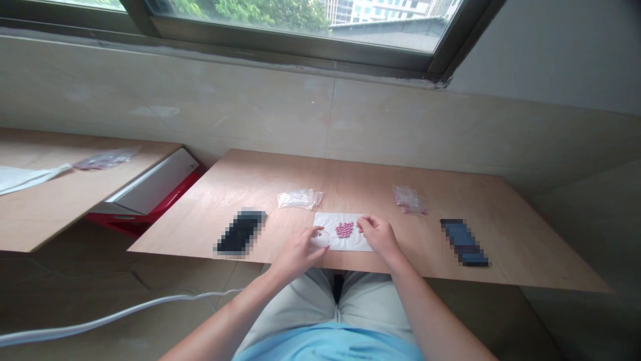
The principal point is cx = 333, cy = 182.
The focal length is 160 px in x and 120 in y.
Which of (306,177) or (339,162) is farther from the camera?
(339,162)

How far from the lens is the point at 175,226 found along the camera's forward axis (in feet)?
1.423

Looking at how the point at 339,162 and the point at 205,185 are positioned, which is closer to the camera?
the point at 205,185

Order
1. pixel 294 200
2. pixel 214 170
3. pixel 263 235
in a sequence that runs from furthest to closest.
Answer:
pixel 214 170, pixel 294 200, pixel 263 235

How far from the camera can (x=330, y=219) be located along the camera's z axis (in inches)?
19.37

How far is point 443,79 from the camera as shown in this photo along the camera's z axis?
0.431 metres

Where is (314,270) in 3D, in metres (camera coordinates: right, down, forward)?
(-0.052, 0.314, 0.439)

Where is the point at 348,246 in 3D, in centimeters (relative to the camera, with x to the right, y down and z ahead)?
(3.9, 22.4, 43.6)

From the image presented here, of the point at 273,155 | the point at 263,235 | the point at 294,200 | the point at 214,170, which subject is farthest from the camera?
the point at 273,155

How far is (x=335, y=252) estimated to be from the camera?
1.374 ft

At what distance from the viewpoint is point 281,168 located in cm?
64.3

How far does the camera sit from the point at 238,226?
1.398 ft

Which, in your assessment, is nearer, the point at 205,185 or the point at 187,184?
the point at 205,185

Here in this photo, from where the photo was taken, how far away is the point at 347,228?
1.556ft

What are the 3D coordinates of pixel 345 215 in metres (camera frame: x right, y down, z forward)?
(0.036, 0.136, 0.505)

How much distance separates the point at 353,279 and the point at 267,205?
1.219ft

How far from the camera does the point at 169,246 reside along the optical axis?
1.301ft

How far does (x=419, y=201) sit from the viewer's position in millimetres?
555

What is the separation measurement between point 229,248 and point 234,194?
223 millimetres

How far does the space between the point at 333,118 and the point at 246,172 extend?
0.404m

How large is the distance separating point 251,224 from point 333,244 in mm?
230

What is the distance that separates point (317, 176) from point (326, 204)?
6.48 inches

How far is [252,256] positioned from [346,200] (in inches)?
12.79
